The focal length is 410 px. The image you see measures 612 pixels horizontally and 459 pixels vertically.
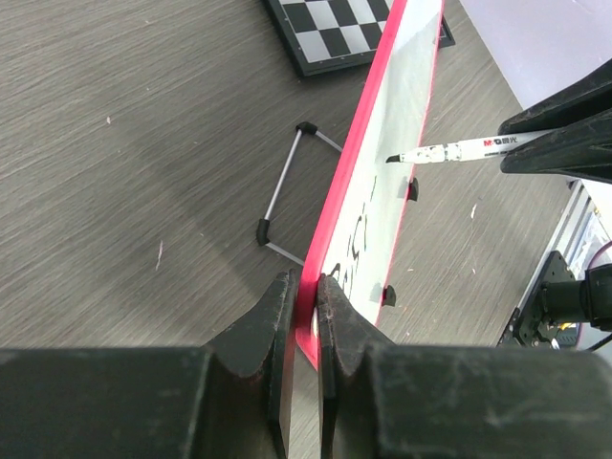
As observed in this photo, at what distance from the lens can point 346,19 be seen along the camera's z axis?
1.685 ft

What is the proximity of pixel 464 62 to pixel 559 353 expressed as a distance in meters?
0.742

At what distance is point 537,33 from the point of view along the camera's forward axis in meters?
0.687

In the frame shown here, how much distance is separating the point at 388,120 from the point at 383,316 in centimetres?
30.7

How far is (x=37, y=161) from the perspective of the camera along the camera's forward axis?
0.317 metres

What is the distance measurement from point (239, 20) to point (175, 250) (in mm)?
265

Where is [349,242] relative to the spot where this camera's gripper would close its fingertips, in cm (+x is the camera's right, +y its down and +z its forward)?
(1.9, -1.3, 2.1)

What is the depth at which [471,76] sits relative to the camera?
680 mm

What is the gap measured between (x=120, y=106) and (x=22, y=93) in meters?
0.071

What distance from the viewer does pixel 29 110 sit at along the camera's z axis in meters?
0.322

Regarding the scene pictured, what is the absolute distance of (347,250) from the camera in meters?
0.171

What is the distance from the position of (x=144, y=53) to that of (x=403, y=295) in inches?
14.77

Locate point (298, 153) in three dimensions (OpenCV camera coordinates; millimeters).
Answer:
(-8, -83, 453)

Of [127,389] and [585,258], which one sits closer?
[127,389]

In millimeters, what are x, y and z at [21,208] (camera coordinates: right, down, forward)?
(-210, -15, 305)

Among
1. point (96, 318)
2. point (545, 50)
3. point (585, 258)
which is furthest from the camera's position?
point (585, 258)

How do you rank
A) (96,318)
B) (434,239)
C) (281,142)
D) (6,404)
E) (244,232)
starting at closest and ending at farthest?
(6,404)
(96,318)
(244,232)
(281,142)
(434,239)

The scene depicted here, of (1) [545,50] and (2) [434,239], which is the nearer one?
(2) [434,239]

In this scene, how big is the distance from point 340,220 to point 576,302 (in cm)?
58.6

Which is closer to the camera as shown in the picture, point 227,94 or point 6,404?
point 6,404

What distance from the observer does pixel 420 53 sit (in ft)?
0.851

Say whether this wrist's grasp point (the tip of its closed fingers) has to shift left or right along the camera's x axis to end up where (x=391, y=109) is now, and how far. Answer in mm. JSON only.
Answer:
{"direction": "right", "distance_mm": 44}

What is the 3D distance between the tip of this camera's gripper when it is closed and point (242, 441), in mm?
95

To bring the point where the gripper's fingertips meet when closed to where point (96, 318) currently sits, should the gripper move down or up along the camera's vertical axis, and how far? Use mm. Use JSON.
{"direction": "down", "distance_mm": 49}

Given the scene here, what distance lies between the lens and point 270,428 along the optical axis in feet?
0.258

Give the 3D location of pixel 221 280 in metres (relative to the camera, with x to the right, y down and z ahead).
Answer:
(-0.076, 0.046, 0.375)

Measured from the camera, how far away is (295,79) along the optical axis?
474mm
